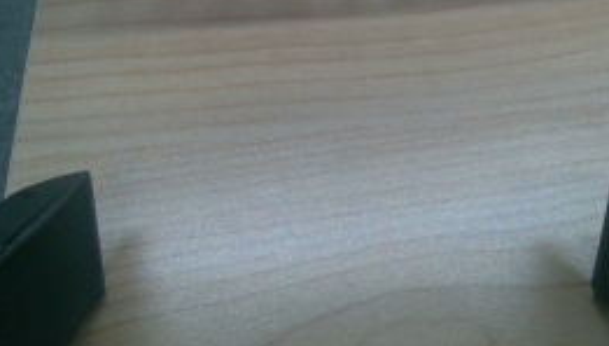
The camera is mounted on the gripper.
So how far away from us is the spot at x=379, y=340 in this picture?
Around 9.3 cm.

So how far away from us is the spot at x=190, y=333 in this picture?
Around 9.4 cm.

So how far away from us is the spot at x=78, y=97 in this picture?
Around 11.6 cm.

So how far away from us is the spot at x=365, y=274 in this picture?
Around 9.9 cm.

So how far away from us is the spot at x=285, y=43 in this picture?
Around 12.3 cm.

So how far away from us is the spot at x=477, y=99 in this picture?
Around 11.6 cm.

